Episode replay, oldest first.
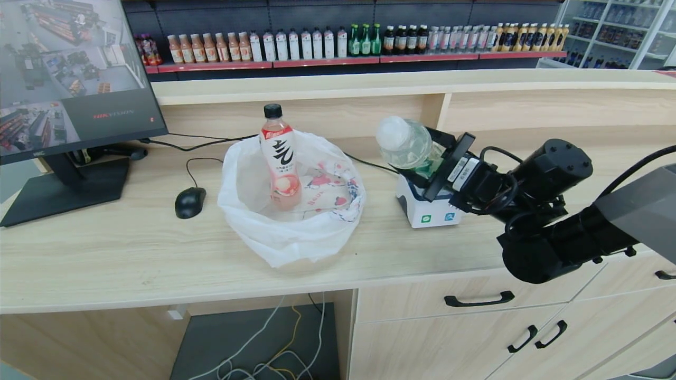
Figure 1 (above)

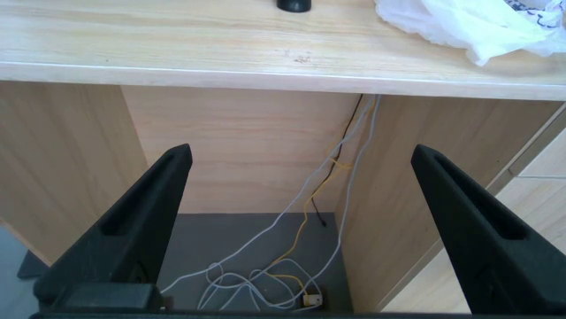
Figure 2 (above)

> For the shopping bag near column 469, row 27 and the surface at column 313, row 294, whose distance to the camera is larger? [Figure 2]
surface at column 313, row 294
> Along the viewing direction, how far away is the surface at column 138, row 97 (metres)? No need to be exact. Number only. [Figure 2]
0.86
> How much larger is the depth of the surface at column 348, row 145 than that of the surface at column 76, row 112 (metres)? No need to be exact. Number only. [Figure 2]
0.41
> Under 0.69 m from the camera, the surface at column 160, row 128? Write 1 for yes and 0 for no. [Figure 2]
0
